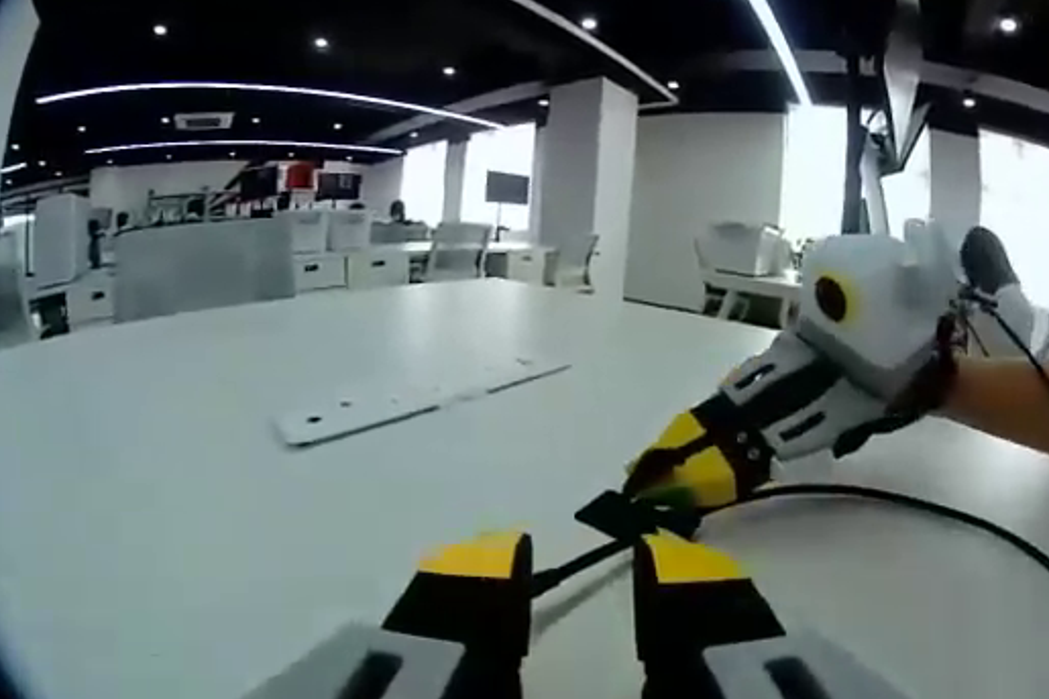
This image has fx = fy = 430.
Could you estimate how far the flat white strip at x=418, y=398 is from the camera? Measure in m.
about 0.336 m
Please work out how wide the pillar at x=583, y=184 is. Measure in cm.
about 105.2 cm
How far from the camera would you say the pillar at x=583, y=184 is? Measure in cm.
about 420.9 cm
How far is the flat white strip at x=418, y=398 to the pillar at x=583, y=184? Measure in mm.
about 4162 mm
